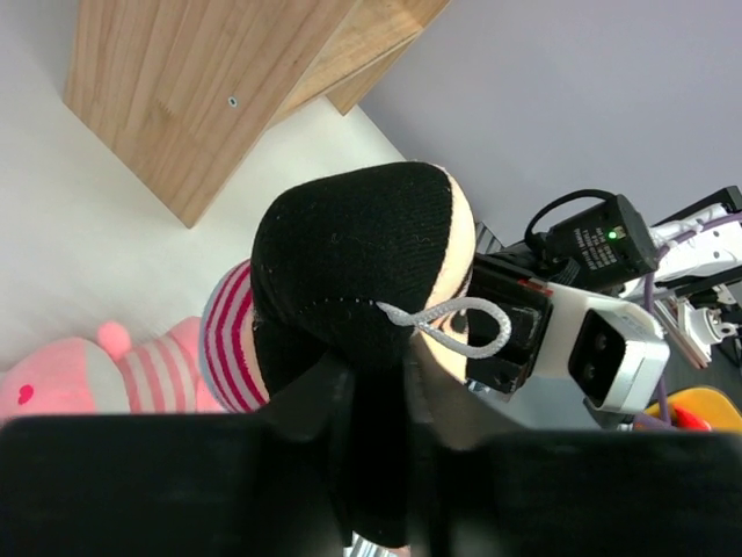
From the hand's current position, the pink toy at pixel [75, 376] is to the left.
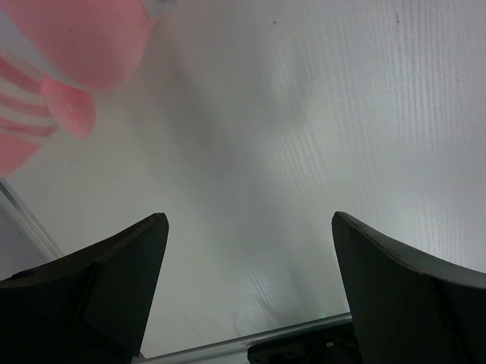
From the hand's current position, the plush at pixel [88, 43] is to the left.
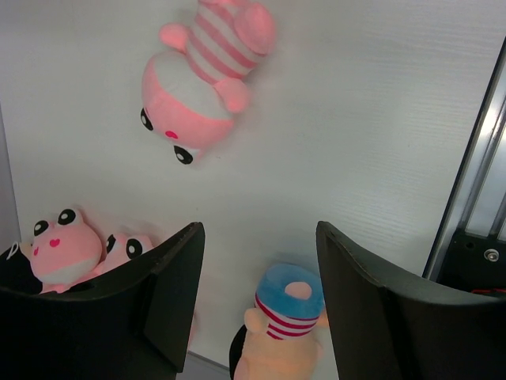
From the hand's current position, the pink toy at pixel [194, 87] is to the left.
